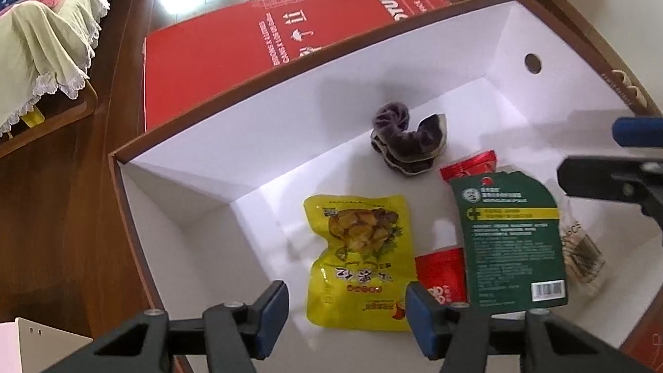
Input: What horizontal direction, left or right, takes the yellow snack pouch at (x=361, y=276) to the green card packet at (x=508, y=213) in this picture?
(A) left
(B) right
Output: (B) right
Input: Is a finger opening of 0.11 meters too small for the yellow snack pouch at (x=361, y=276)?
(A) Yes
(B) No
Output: (B) No
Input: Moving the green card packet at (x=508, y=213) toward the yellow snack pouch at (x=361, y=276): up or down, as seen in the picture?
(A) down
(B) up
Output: (A) down
